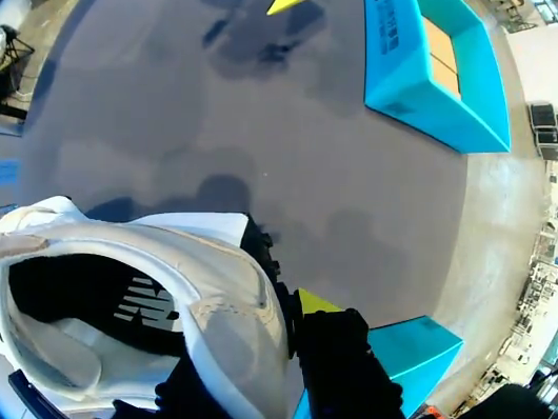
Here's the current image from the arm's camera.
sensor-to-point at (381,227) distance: 35 cm
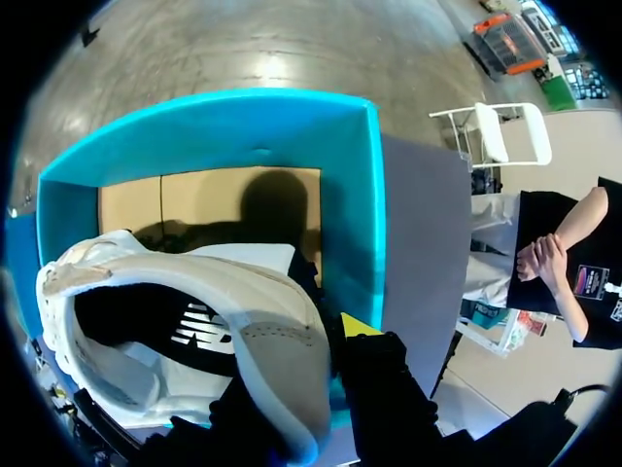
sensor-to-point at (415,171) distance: 30 cm
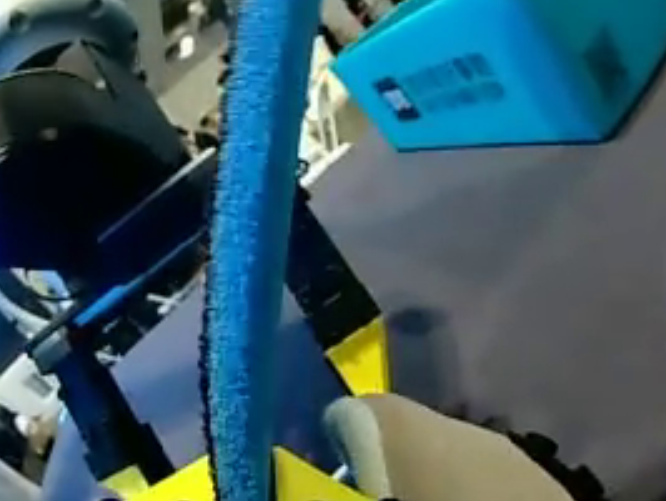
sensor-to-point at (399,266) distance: 42 cm
